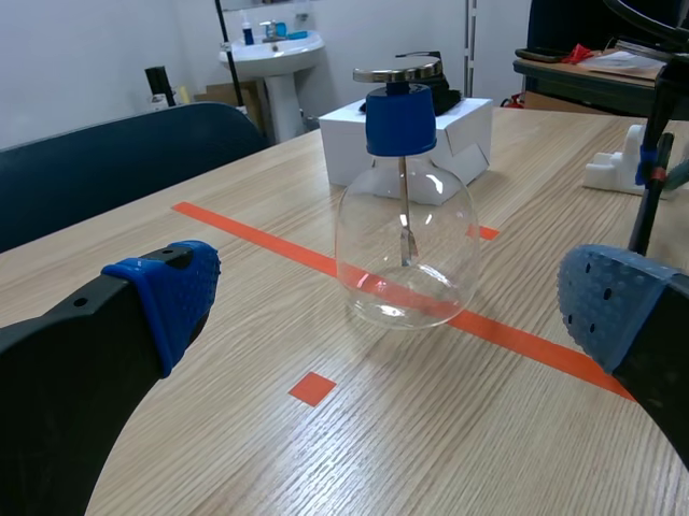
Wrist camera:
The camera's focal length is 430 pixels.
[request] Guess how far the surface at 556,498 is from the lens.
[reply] 175 millimeters
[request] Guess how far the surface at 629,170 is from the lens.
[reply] 403 millimeters
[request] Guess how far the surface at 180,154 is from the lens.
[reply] 597 millimeters
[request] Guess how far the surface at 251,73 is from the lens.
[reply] 2168 millimeters
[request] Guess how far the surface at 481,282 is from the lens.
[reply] 308 millimeters
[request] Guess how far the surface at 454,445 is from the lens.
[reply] 200 millimeters
